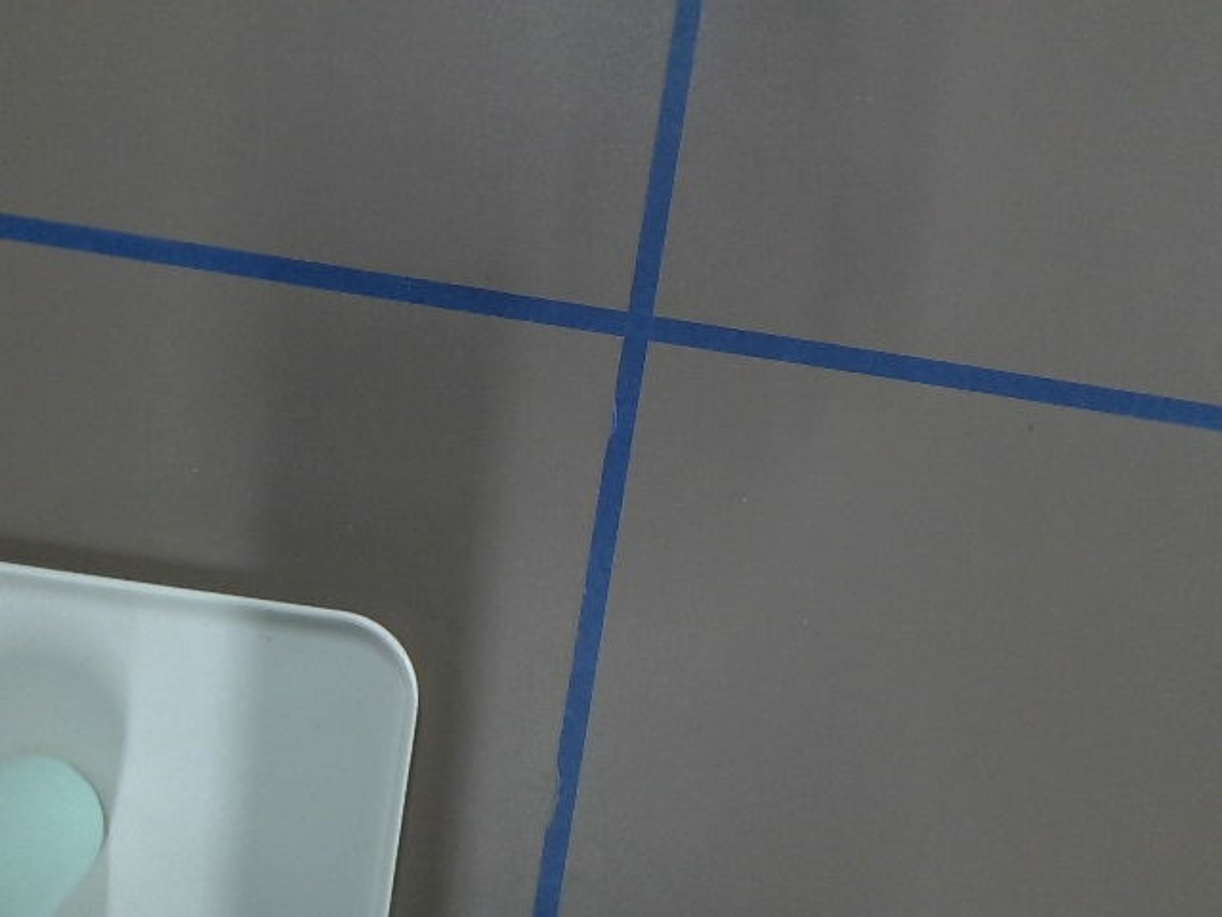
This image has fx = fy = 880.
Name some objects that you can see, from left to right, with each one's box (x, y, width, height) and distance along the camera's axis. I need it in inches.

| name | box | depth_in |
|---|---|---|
| mint green object | [0, 757, 103, 160] | 13.7 |
| white plastic tray | [0, 564, 418, 353] | 13.9 |

